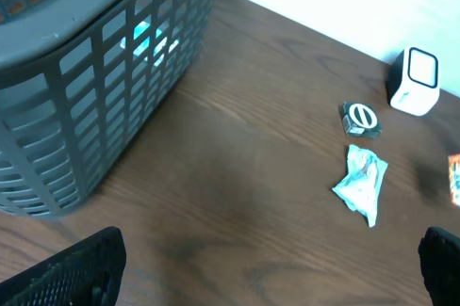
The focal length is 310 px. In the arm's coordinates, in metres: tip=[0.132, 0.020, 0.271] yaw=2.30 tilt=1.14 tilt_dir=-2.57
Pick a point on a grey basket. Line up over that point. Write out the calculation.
Grey basket: at (72, 77)
Spot straight below the gripper: below the picture
Error right in the picture ≈ -0.102 m
Error up in the picture ≈ 0.105 m
Picture right, in the arm's axes = (cos(yaw), sin(yaw)) = (cos(2.30), sin(2.30)) = (-0.666, 0.746)
Picture up, in the arm's axes = (-sin(yaw), cos(yaw)) = (-0.746, -0.666)
Move = error right · picture right + error up · picture up = -0.102 · (-0.666, 0.746) + 0.105 · (-0.746, -0.666) = (-0.010, -0.146) m
Goal = tip + move = (0.132, 0.020) + (-0.010, -0.146) = (0.122, -0.126) m
Length of the move = √((-0.010)² + (-0.146)²) = 0.146 m
Lined up to begin with (within 0.02 m)? 0.146 ≥ 0.02, so no
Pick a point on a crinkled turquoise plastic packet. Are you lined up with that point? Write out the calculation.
Crinkled turquoise plastic packet: at (356, 189)
Spot straight below the gripper: below the picture
Error right in the picture ≈ 0.216 m
Error up in the picture ≈ 0.181 m
Picture right, in the arm's axes = (cos(yaw), sin(yaw)) = (cos(2.30), sin(2.30)) = (-0.666, 0.746)
Picture up, in the arm's axes = (-sin(yaw), cos(yaw)) = (-0.746, -0.666)
Move = error right · picture right + error up · picture up = 0.216 · (-0.666, 0.746) + 0.181 · (-0.746, -0.666) = (-0.279, 0.041) m
Goal = tip + move = (0.132, 0.020) + (-0.279, 0.041) = (-0.147, 0.061) m
Length of the move = √((-0.279)² + 0.041²) = 0.282 m
Lined up (within 0.02 m)? 0.282 ≥ 0.02, so no
